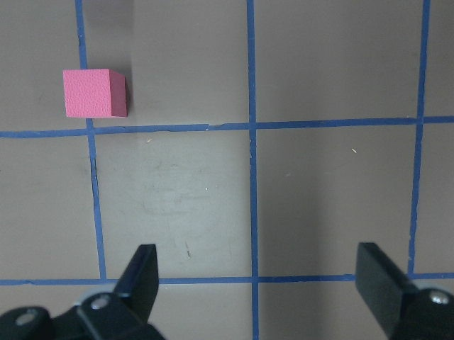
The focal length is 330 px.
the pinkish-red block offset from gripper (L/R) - left 19 cm
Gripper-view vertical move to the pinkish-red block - up
